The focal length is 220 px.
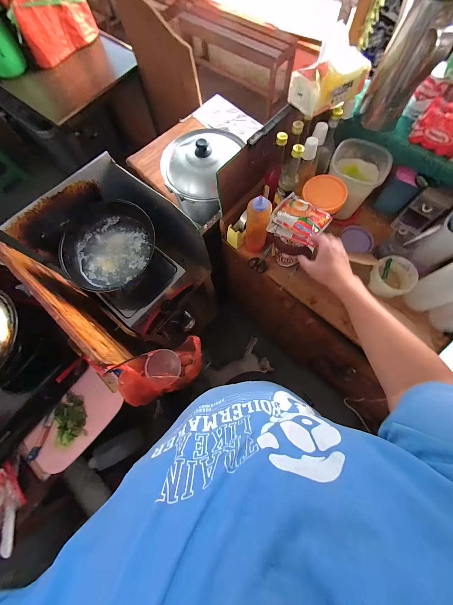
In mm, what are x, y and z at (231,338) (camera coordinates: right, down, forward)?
(34, 239, 1505)

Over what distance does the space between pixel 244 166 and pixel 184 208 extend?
325mm

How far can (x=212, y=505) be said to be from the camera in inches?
7.99

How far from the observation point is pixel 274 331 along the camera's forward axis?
1488mm

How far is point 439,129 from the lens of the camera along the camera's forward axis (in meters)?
0.590

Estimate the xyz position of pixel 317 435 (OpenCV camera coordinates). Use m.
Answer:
(0.102, 0.149, 0.251)

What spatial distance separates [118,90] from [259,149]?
146.7 centimetres

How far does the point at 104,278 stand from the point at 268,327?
104.4cm

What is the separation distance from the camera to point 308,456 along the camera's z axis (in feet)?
0.734

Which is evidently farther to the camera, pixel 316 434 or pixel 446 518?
pixel 316 434

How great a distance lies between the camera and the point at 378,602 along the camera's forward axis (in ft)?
0.414

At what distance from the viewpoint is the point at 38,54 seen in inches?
47.41

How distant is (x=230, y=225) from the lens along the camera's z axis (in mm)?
746

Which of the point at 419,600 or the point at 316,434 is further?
the point at 316,434

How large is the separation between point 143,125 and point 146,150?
0.936 meters

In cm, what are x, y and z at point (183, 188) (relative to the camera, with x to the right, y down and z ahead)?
(-15.2, -40.2, 79.1)

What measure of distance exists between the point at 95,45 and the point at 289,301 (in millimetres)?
1931

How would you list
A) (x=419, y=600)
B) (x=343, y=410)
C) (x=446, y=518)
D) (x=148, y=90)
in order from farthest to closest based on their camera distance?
(x=148, y=90)
(x=343, y=410)
(x=446, y=518)
(x=419, y=600)

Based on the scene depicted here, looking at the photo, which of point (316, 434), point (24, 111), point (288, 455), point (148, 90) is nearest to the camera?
point (288, 455)

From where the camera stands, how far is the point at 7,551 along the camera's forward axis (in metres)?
0.618

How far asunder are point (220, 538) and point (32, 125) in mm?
2429

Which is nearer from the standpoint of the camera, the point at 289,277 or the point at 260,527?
the point at 260,527

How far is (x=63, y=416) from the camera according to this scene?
735 millimetres
